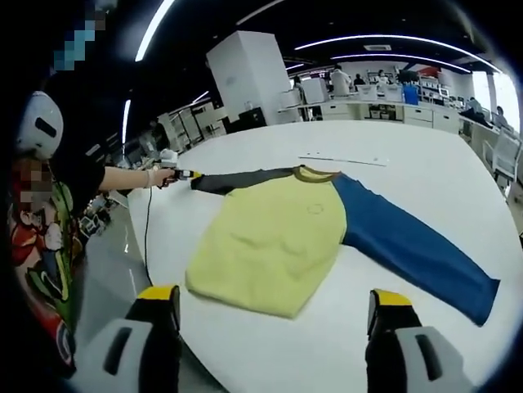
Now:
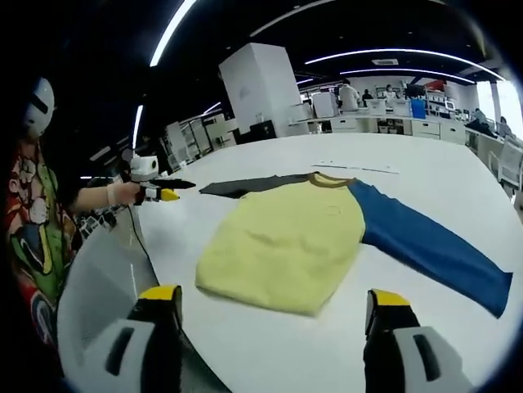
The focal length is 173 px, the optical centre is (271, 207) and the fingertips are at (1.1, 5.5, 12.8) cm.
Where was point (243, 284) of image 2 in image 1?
[228, 287]
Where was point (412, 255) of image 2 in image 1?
[392, 258]
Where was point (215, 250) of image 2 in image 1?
[203, 251]
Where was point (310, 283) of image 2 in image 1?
[290, 286]
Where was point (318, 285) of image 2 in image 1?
[298, 288]
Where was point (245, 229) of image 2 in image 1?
[230, 229]
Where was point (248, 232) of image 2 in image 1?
[233, 233]
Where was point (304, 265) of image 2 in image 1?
[285, 267]
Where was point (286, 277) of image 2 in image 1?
[268, 280]
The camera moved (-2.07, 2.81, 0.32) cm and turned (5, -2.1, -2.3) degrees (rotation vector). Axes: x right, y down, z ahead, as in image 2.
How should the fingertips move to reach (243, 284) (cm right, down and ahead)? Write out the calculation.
In image 1: (228, 287)
Lens distortion: too large to triangulate
Depth ~ 22.4 cm
Right of the camera ~ -3.9 cm
Down from the camera ~ 10.9 cm
Offset = (right, down, depth) - fingertips = (-3.9, 10.9, 22.4) - (1.1, 5.5, 12.8) = (-5.0, 5.4, 9.6) cm
Between the fingers? no
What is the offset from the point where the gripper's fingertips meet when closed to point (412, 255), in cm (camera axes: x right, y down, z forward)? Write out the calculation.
In image 1: (392, 258)
Lens distortion: large, but it mostly cancels out here
Corrected for the turn = (392, 258) rotated by (-5, 2.1, 2.3) degrees = (403, 282)
Shift in y = 282 - 255 = 27 px
Pixels from centre = 282 - 207 = 75 px
Depth = (focal length * move down - pixels from centre * move ahead) / shift = (173 * 2.81 - 75 * 0.32) / 27 = (486.13 - 24) / 27 = 462.13 / 27 = 17.1 cm
Right of the camera ~ 19.4 cm
Down from the camera ~ 6.6 cm
Offset = (right, down, depth) - fingertips = (19.4, 6.6, 17.1) - (1.1, 5.5, 12.8) = (18.3, 1.1, 4.3) cm
Between the fingers? no
